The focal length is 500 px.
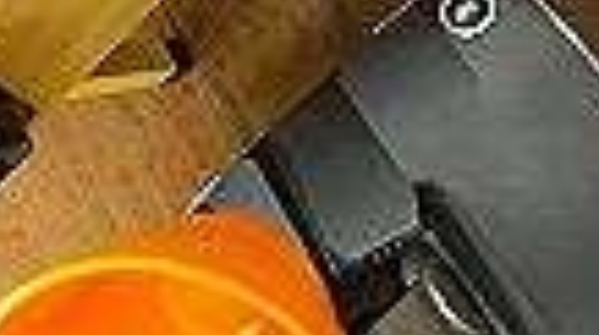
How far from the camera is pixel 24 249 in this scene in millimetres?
1781

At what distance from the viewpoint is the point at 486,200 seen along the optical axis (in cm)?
57.8

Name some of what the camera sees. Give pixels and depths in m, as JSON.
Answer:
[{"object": "orange-yellow bowl", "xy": [162, 326], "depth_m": 0.166}]

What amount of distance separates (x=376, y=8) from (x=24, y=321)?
2.752 feet

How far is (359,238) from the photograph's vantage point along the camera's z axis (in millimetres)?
711

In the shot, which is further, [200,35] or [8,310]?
[200,35]

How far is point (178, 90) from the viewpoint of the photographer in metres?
1.161

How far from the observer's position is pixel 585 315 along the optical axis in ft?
1.789

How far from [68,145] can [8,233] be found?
634 mm

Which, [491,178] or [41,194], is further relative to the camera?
[41,194]

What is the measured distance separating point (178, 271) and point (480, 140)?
510 millimetres

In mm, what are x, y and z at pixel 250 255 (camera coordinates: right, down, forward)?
(-14, 24, 136)

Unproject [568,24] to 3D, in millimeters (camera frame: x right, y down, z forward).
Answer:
(262, -141, 514)

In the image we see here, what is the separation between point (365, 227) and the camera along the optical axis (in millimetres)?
704

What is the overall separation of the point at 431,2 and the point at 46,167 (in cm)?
139.6

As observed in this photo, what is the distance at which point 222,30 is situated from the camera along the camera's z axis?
1049 mm

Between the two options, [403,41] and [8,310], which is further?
[403,41]

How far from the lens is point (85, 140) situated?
1.409m
